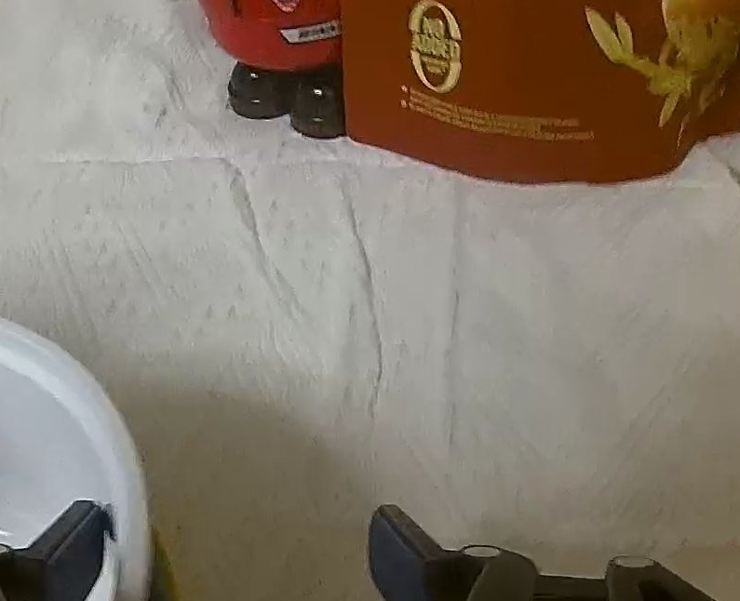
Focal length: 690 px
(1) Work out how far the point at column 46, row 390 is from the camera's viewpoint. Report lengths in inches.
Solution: 5.1 inches
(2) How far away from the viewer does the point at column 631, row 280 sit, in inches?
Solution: 12.4 inches
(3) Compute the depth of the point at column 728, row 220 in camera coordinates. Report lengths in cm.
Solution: 34.2 centimetres
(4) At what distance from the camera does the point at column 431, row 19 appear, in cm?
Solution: 30.2 centimetres
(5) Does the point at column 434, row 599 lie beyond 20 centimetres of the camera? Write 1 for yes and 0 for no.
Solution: 0
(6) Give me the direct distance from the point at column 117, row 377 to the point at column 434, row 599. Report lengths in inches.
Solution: 8.5 inches
